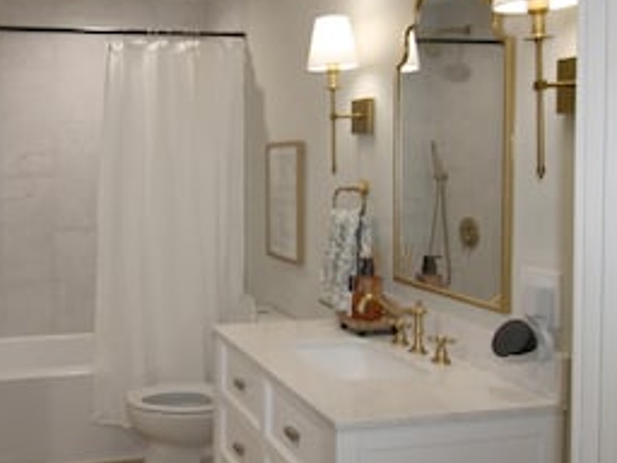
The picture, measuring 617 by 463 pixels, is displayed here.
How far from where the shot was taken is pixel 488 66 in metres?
2.11

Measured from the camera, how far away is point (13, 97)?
3.92 m

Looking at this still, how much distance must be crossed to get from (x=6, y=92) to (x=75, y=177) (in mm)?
618

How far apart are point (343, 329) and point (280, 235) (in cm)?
91

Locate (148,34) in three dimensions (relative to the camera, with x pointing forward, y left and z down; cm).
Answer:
(336, 75, -91)

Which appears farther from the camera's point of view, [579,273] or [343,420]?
[343,420]

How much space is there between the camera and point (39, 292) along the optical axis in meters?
4.06

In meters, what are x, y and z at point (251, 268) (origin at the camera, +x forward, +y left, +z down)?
(3.67, 0.29, 0.18)

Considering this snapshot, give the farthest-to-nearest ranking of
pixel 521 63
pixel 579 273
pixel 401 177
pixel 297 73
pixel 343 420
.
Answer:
pixel 297 73
pixel 401 177
pixel 521 63
pixel 343 420
pixel 579 273

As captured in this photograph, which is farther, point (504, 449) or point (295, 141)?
point (295, 141)

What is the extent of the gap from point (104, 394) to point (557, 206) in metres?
2.24

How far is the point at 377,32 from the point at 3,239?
2.48 meters

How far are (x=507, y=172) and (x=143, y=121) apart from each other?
1875 millimetres

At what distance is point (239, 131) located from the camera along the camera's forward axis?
353 centimetres

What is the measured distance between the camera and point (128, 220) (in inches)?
133

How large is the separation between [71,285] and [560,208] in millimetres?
2964

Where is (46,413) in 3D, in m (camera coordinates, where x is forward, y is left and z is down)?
(3.43, 1.26, 0.88)

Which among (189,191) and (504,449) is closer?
(504,449)

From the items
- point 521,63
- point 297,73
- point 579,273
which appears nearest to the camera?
point 579,273

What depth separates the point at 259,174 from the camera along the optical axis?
11.8ft

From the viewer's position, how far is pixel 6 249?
397cm

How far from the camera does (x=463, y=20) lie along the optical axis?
2.17 m

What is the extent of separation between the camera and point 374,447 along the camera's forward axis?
167cm
